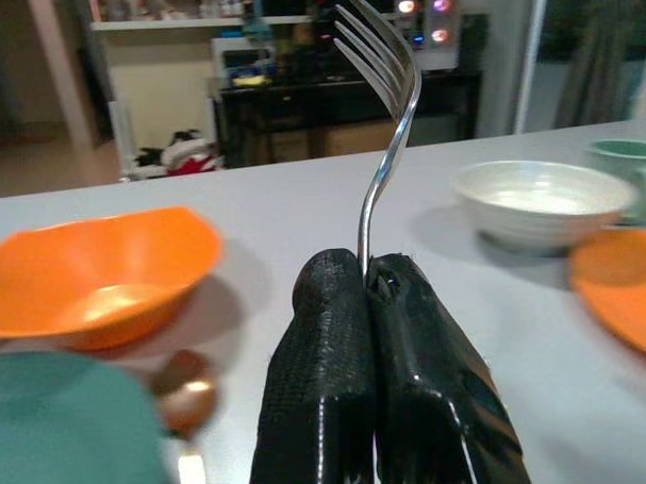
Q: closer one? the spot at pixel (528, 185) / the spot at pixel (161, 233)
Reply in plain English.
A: Of the spot at pixel (528, 185) and the spot at pixel (161, 233), nearest the camera position is the spot at pixel (161, 233).
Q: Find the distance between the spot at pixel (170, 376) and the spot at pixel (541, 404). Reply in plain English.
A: In the real scene, the spot at pixel (170, 376) and the spot at pixel (541, 404) are separated by 0.225 m, point to point.
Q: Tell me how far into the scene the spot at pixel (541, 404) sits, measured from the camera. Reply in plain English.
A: The depth of the spot at pixel (541, 404) is 0.255 m.
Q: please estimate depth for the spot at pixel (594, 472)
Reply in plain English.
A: From where the picture was taken, the spot at pixel (594, 472) is about 0.218 m away.
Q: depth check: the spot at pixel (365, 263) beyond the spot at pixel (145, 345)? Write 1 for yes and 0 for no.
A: 0
